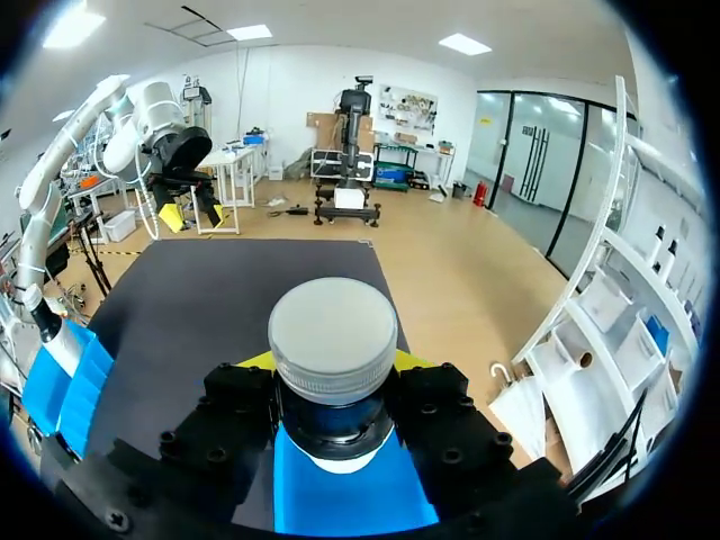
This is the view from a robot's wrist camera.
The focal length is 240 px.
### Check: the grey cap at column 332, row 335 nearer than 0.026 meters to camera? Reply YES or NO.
NO

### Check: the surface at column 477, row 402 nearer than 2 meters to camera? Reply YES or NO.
YES

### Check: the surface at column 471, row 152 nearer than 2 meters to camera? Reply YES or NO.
NO

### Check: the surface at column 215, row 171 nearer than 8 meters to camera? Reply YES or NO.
YES

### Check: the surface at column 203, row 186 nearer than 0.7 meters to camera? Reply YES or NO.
YES

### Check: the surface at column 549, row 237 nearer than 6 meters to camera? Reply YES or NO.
YES

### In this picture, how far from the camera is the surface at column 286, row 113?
~3.35 meters

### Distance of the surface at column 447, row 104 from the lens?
~3.47 meters

